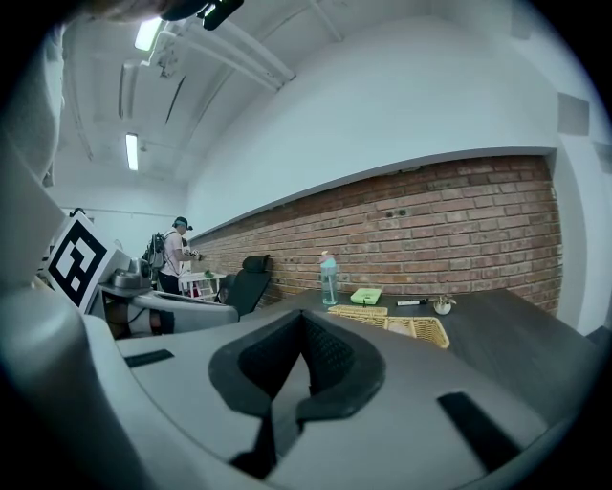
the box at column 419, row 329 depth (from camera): 26.6 cm.
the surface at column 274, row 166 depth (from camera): 108.5 cm.
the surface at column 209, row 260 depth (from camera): 228.9 cm.
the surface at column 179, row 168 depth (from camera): 267.2 cm.
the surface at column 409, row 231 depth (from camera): 66.8 cm.
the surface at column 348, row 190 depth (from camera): 87.1 cm.
